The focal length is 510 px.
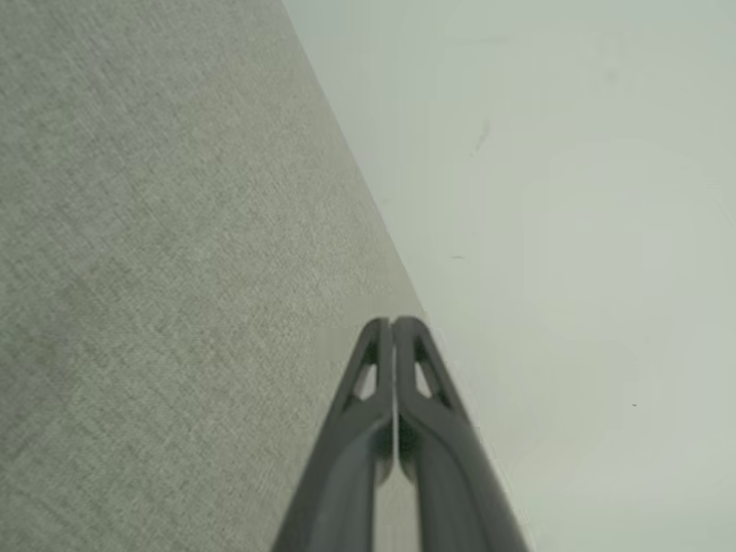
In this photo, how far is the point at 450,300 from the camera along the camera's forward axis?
80.3 centimetres

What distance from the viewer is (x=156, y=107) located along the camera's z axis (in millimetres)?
179

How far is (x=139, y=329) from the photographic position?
154 millimetres

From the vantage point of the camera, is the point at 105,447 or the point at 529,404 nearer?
the point at 105,447

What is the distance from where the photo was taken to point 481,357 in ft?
2.830

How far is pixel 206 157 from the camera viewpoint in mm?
198

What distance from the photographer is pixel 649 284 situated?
0.701 meters

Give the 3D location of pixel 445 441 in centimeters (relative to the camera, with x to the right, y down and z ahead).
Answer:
(1.1, 2.3, 7.2)

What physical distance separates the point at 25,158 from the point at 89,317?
1.78 inches

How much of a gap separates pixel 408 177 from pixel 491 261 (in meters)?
0.178

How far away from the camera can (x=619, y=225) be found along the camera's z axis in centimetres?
66.2

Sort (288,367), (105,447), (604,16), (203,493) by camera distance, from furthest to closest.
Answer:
(604,16)
(288,367)
(203,493)
(105,447)

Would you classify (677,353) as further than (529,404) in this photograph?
No

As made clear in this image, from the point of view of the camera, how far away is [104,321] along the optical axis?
145 millimetres

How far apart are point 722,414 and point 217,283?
90.8cm

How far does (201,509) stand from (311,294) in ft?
0.357

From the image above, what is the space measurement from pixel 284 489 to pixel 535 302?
64.0 cm

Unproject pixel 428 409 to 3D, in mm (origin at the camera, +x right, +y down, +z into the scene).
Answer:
(9, 20, 78)

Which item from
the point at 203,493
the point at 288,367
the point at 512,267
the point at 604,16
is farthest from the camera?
the point at 512,267

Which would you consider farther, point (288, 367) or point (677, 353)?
point (677, 353)

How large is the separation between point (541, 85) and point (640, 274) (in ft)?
1.004

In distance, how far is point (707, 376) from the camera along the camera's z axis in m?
0.772

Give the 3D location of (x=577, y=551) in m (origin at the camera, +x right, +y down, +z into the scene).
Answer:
(0.470, 0.622, 1.154)
